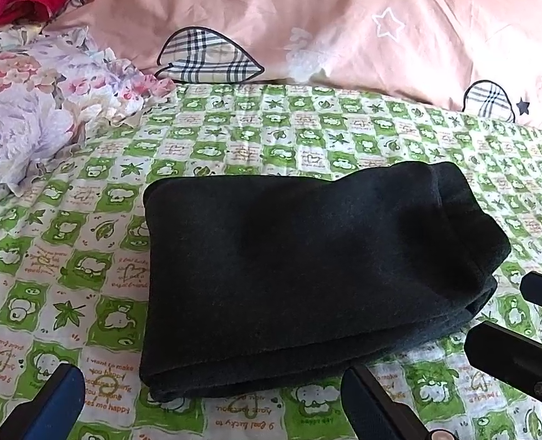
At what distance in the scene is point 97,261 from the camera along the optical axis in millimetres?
250

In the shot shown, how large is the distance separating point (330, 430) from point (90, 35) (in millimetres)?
688

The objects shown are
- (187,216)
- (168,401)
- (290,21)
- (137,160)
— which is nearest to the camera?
(168,401)

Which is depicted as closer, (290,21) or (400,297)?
(400,297)

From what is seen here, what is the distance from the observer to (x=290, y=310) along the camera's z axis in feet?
0.556

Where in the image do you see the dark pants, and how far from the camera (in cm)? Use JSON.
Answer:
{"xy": [307, 271], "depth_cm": 19.1}

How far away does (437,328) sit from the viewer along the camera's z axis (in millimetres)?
204

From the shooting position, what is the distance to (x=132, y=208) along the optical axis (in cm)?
30.7

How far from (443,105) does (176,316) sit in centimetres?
62.7

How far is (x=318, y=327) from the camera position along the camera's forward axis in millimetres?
163

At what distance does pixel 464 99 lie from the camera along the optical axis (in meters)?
0.571

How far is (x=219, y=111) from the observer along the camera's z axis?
0.492 m

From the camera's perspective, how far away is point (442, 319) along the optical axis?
0.186 m

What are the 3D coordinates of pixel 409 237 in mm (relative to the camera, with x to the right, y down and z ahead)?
(94, 9, 218)

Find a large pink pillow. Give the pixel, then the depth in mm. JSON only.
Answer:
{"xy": [330, 10], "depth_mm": 494}

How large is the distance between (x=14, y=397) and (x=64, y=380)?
4.68 inches

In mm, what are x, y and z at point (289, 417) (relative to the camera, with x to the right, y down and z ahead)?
(14, 105, 164)

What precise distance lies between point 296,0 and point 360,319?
1.779 ft

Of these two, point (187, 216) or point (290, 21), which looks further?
point (290, 21)
